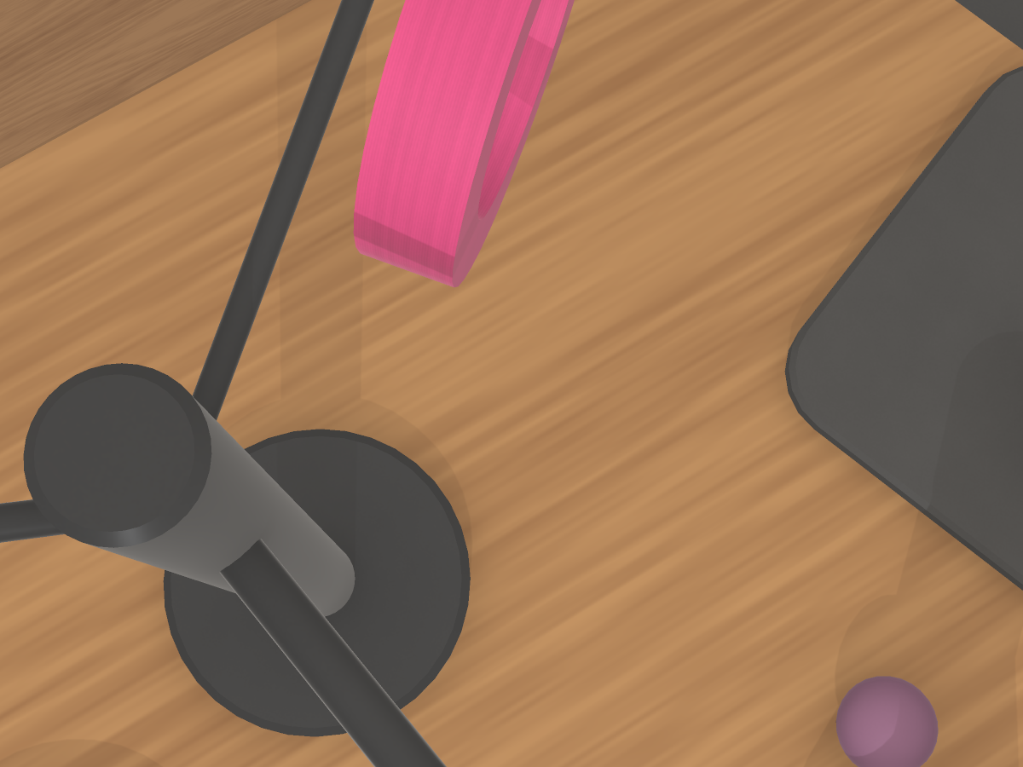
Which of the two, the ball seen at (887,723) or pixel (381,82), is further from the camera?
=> the ball seen at (887,723)
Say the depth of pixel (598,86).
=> 54.2 cm
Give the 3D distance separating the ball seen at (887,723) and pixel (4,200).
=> 35.9 cm
